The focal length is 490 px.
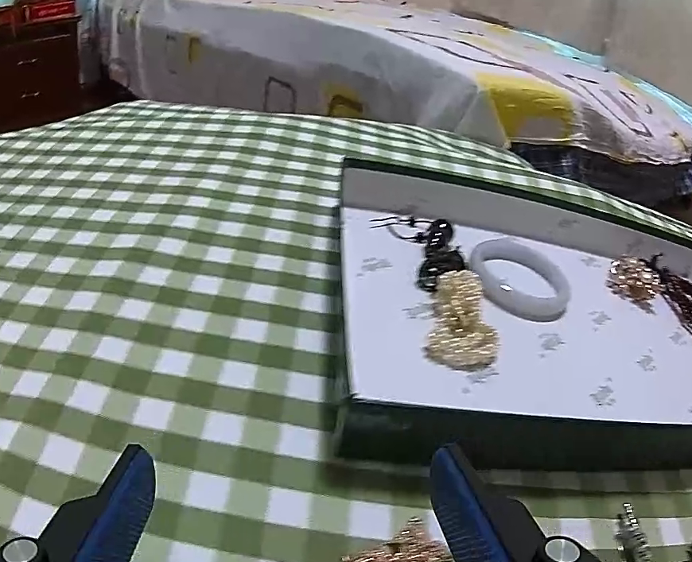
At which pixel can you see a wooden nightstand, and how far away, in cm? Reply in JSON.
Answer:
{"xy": [26, 59], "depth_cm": 150.3}

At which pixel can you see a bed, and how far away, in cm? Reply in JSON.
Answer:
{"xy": [334, 31], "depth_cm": 71.2}

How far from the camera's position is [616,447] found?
175mm

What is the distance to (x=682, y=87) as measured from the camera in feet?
4.394

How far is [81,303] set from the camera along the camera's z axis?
0.219 metres

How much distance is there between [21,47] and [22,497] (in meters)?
2.025

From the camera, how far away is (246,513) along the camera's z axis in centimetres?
15.1

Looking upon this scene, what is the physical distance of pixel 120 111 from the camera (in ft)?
1.698

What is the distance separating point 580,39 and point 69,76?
6.703ft

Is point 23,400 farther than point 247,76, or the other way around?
point 247,76

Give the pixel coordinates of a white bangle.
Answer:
(523, 278)

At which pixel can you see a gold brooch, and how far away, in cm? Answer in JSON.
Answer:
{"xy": [633, 278], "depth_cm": 31.5}

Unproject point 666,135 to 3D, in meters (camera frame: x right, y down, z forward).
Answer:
(0.879, -0.414, 1.086)

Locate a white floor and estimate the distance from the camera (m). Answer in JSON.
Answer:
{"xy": [546, 381], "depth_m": 0.230}

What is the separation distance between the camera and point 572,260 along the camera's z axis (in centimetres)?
34.1

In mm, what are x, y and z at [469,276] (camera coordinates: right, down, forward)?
(65, -3, 254)

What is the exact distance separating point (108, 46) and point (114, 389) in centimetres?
195.0

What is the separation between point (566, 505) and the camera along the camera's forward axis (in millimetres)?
172

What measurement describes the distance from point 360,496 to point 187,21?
1262 mm

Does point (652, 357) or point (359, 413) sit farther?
point (652, 357)

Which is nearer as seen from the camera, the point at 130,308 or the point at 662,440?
the point at 662,440

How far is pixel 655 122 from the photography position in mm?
1126
